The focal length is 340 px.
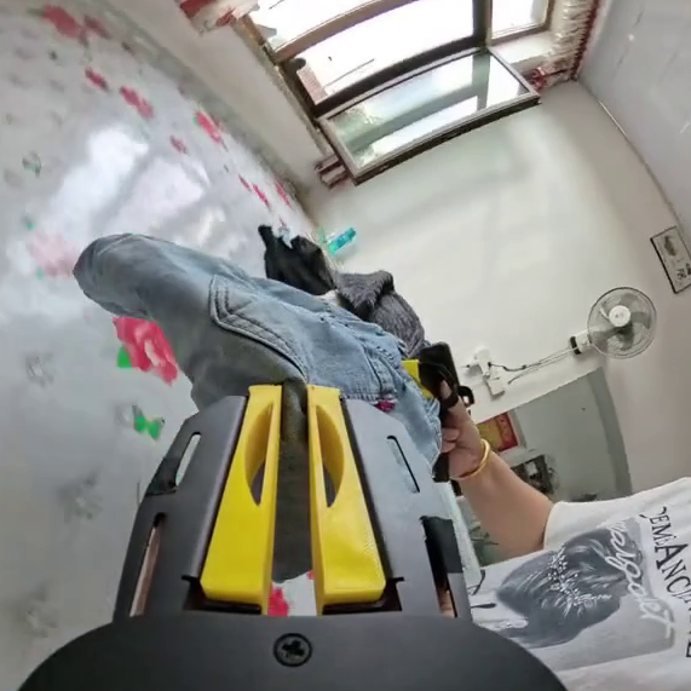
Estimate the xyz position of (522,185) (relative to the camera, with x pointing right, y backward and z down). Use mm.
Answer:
(1272, -2167, -1150)

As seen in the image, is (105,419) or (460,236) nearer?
(105,419)

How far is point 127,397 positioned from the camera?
0.314 m

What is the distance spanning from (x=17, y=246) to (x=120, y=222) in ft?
0.674

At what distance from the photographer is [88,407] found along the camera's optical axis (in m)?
0.260

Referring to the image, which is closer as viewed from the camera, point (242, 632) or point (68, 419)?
point (242, 632)

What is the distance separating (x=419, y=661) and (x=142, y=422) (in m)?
0.362

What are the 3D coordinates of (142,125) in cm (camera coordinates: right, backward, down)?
(-45.4, -62.9, -54.2)

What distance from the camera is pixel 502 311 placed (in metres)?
2.226

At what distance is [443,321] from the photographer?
7.695ft

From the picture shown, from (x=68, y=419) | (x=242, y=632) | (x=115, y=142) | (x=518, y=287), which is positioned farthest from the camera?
(x=518, y=287)

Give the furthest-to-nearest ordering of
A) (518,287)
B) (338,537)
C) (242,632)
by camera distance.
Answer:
(518,287)
(338,537)
(242,632)

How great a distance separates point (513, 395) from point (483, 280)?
0.802 metres

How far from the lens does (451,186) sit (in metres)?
2.305

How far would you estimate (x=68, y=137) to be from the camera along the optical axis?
0.374m

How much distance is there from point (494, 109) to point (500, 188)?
0.619 metres

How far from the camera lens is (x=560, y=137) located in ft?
6.768

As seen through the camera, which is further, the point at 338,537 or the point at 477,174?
the point at 477,174

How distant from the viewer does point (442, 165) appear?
2.318m

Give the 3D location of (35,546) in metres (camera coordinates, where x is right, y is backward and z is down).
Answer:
(-0.222, -0.150, 0.140)

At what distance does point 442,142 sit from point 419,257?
0.915 metres

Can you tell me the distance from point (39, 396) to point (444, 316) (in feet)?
7.692

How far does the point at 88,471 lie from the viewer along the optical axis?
22.8cm
